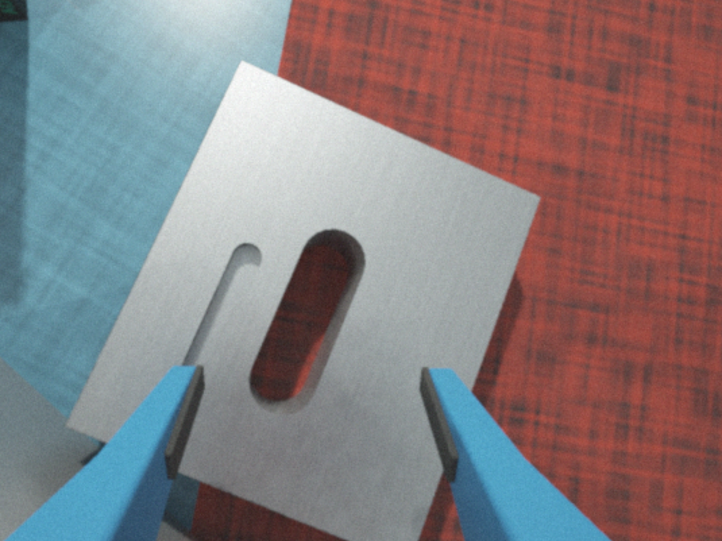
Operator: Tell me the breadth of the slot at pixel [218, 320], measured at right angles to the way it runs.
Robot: roughly 0.4 inches
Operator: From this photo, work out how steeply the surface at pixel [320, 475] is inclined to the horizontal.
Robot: roughly 0°
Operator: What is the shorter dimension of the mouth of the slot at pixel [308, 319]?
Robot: roughly 0.9 inches
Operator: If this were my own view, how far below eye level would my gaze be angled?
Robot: roughly 76°
